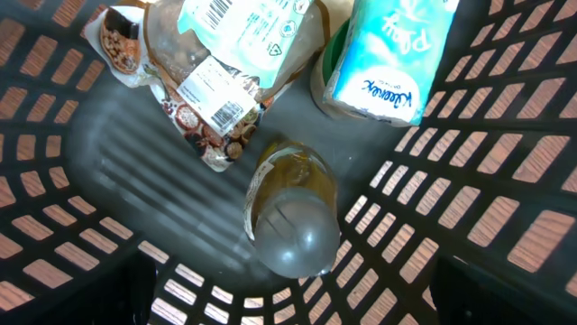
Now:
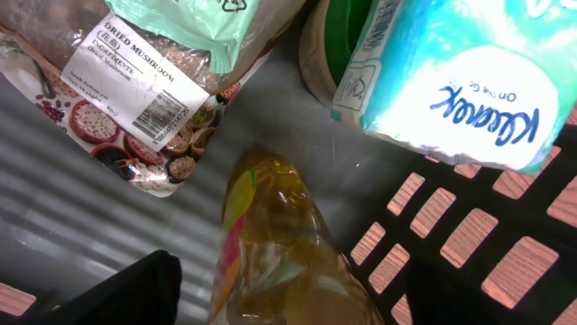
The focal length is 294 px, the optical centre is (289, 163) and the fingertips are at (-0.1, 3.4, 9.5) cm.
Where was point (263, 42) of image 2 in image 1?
[289, 74]
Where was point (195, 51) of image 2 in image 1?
[251, 77]
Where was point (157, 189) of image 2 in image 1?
[216, 164]
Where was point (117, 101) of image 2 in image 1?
[205, 103]
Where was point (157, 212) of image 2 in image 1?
[213, 185]
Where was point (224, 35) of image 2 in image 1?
[268, 68]
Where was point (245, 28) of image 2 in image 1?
[280, 64]
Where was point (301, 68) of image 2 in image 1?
[312, 92]
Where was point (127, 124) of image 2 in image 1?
[207, 117]
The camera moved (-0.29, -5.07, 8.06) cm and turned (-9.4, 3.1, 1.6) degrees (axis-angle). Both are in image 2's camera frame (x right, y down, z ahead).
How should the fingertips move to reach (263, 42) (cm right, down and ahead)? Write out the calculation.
Match in image 1: (289, 74)
Lens distortion: small
Without the rotation = (289, 74) rotated by (9.4, -3.1, -1.6) degrees = (269, 18)
Parallax in y = 18 - 42 = -24 px
Pixels from centre = 18 - 163 = -145 px
Depth = (focal length × move down - pixels from centre × move ahead) / parallax = (294 × (-5.07) - (-145) × 8.06) / (-24) = (-1490.58 - (-1168.7)) / (-24) = -321.88 / (-24) = 13.4 cm
Right of the camera = (x - centre x) × depth / focal length = (263 - 289) × 13.4 / 294 = -1.2 cm
Down from the camera = (y - centre y) × depth / focal length = (42 - 163) × 13.4 / 294 = -5.5 cm
Offset = (right, down, depth) - fingertips = (-1.2, -5.5, 13.4) - (-0.1, 3.4, 9.5) = (-1.1, -8.9, 3.9) cm
Would closing now pinch that exact spot? no
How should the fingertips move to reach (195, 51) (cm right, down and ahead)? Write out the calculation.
Match in image 1: (251, 77)
Lens distortion: small
Without the rotation = (251, 77) rotated by (9.4, -3.1, -1.6) degrees = (228, 22)
Parallax in x = 228 - 195 = 33 px
Pixels from centre = 228 - 289 = -61 px
Depth = (focal length × move right - pixels from centre × move ahead) / parallax = (294 × (-0.29) - (-61) × 8.06) / 33 = (-85.26 - (-491.66)) / 33 = 406.4 / 33 = 12.3 cm
Right of the camera = (x - centre x) × depth / focal length = (195 - 289) × 12.3 / 294 = -3.9 cm
Down from the camera = (y - centre y) × depth / focal length = (51 - 163) × 12.3 / 294 = -4.7 cm
Offset = (right, down, depth) - fingertips = (-3.9, -4.7, 12.3) - (-0.1, 3.4, 9.5) = (-3.8, -8.1, 2.8) cm
Would closing now pinch that exact spot? no
